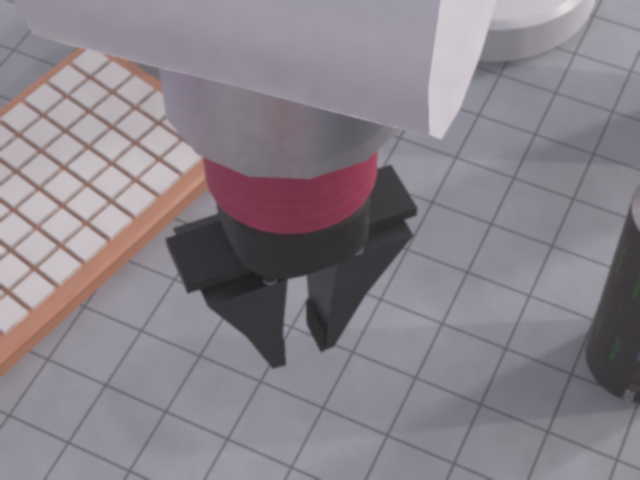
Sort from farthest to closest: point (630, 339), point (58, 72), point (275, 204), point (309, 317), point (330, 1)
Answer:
point (58, 72) > point (630, 339) > point (309, 317) > point (275, 204) > point (330, 1)

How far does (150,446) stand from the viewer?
0.59m

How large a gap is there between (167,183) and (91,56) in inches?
4.38

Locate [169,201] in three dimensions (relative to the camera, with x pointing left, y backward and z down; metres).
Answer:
(0.083, -0.660, -0.021)

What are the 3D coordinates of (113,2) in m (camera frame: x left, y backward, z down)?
(0.053, -0.303, -0.060)

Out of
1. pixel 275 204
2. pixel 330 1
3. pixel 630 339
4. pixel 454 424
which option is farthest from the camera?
pixel 454 424

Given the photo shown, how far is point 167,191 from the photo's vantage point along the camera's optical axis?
664 millimetres

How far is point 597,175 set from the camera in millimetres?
680

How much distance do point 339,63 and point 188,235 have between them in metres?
0.16

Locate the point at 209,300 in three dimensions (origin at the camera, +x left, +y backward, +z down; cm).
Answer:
(4.0, -42.7, 2.2)

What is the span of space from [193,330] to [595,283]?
21.6cm

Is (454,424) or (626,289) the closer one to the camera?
(626,289)

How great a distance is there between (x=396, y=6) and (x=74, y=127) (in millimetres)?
442

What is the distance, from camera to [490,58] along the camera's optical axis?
72.5cm

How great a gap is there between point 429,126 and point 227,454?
32.1 cm

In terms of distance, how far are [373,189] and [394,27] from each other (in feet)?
0.57

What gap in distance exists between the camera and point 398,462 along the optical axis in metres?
0.58

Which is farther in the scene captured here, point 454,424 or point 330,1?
point 454,424

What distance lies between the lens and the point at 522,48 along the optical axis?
2.363 ft

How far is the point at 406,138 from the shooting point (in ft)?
2.29

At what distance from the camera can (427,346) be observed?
619 millimetres

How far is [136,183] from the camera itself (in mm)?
664

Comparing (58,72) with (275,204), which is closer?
(275,204)
